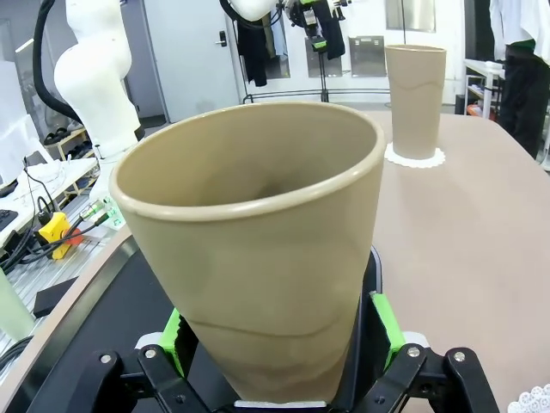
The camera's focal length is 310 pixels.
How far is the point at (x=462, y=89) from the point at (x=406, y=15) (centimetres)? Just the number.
110.5
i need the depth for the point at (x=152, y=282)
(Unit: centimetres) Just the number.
26.9
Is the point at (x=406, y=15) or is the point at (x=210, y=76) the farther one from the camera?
point at (x=210, y=76)
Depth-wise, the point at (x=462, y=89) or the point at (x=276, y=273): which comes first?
point at (x=276, y=273)
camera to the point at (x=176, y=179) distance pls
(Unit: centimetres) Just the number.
11.0
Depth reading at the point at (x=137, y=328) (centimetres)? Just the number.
22.6
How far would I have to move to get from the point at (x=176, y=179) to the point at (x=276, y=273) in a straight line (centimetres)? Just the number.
6.2
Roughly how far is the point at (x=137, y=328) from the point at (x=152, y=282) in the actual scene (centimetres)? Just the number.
5.3
